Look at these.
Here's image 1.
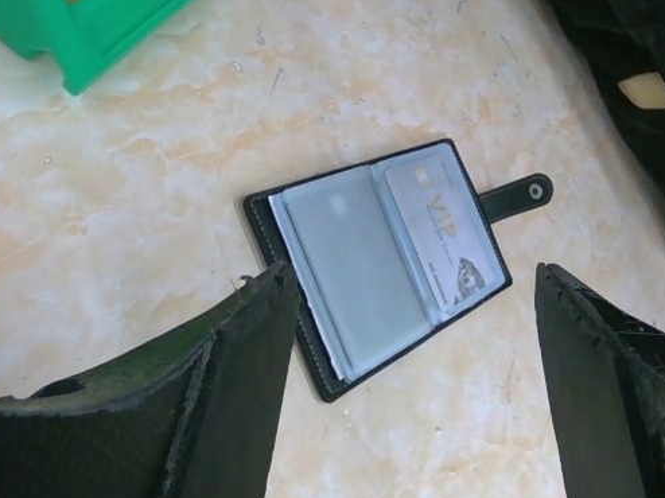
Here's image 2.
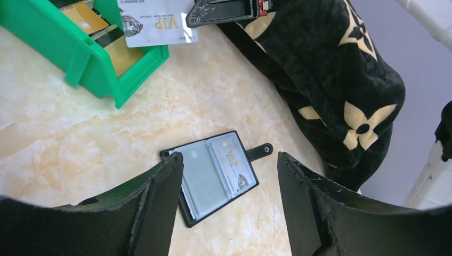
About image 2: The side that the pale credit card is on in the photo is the left.
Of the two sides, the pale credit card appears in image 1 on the right.
